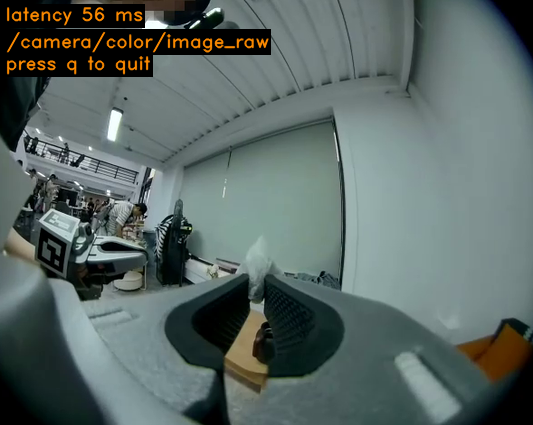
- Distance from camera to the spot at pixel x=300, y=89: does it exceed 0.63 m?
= yes
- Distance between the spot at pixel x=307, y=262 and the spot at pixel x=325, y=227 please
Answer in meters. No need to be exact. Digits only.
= 0.4
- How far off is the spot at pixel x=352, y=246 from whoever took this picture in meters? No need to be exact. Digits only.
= 1.0
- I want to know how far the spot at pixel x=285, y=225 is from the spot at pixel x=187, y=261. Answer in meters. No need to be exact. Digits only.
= 2.0
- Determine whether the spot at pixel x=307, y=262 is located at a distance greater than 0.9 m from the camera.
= yes
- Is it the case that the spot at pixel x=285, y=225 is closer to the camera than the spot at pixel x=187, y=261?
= yes
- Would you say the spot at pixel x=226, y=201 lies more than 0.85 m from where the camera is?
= yes
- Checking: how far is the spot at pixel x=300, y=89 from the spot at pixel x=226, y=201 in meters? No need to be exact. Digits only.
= 1.9
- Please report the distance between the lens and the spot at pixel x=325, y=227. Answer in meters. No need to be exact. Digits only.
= 1.3
